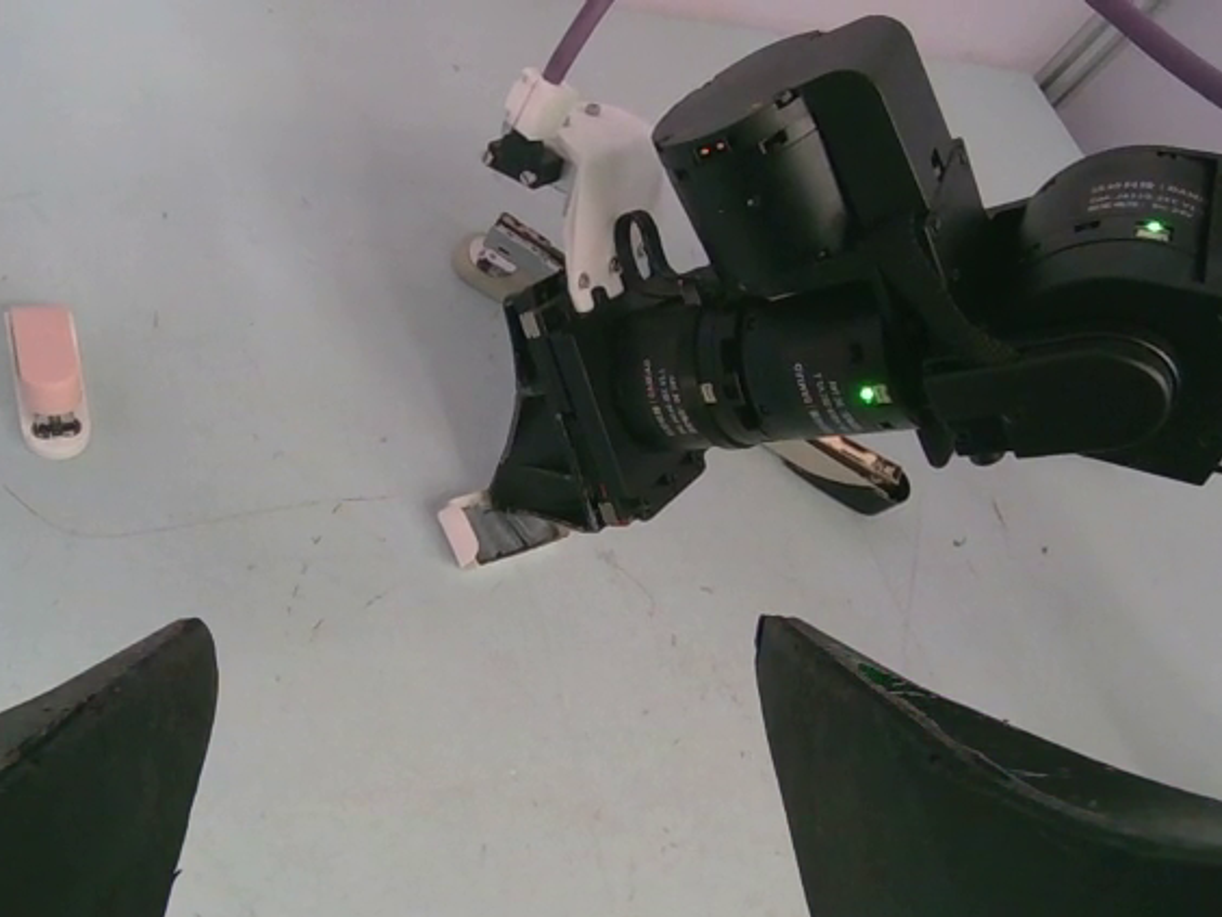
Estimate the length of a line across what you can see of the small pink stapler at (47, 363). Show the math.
Actual size ≈ 6.3 cm
Edges: (40, 306), (59, 457)
Apparent size = √((59 - 40)² + (457 - 306)²) = 152 px
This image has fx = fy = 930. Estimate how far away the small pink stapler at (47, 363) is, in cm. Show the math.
Distance from the camera = focal length · actual size / apparent size = 930 · 6.3 / 152 = 38.5 cm
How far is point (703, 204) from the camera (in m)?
0.268
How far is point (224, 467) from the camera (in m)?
0.423
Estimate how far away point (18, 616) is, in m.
0.366
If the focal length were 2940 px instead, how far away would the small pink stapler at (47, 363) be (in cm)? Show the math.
Distance from the camera = focal length · actual size / apparent size = 2940 · 6.3 / 152 = 121.9 cm
